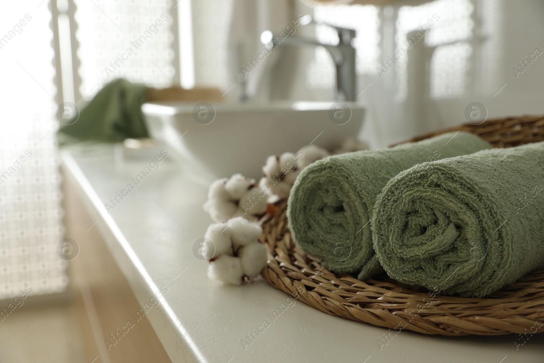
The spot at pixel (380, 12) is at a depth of 48.5 inches.
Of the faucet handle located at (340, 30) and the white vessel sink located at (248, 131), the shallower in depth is the white vessel sink.
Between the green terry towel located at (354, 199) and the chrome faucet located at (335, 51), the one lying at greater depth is the chrome faucet.
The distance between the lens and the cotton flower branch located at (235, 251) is 28.7 inches.
